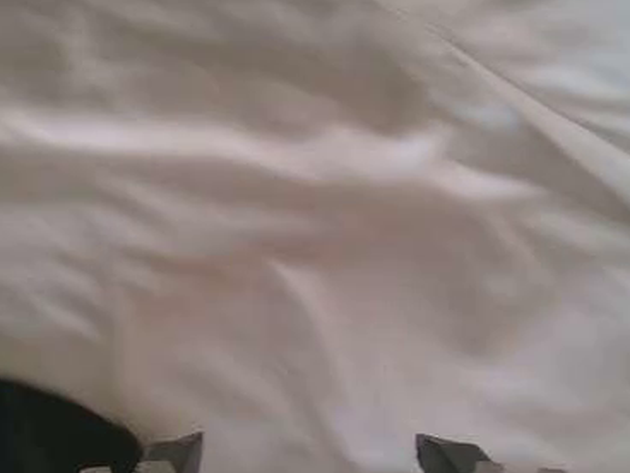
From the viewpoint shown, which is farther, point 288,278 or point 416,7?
point 416,7

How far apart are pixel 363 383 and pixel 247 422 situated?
0.065 meters

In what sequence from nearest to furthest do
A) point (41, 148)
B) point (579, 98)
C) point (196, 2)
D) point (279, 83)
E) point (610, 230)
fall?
point (610, 230) → point (579, 98) → point (279, 83) → point (41, 148) → point (196, 2)

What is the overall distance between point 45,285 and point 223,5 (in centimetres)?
39.1

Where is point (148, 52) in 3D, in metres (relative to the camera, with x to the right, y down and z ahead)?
(-0.172, -0.188, 0.698)

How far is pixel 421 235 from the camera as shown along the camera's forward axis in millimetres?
412

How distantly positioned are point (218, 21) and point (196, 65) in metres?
0.100

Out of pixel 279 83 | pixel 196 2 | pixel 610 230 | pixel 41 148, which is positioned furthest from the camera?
pixel 196 2

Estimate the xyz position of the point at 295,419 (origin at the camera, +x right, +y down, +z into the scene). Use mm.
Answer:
(-11, 95, 344)

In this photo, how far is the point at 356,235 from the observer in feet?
1.416

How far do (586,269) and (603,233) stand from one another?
24 millimetres

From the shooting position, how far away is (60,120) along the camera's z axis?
661 millimetres

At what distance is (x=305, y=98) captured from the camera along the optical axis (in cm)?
54.0

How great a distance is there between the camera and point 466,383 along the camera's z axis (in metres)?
0.335

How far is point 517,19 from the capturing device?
0.467m

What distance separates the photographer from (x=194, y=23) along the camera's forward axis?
732mm

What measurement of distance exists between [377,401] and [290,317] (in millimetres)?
81

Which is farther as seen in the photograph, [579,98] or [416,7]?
[416,7]

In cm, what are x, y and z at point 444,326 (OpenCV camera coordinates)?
(6.9, 4.9, 36.1)

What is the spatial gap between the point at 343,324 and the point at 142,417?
12.6 centimetres

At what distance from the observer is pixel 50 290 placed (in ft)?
1.639

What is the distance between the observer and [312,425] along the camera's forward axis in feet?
1.111

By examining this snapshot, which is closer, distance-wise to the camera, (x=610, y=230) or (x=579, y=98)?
(x=610, y=230)
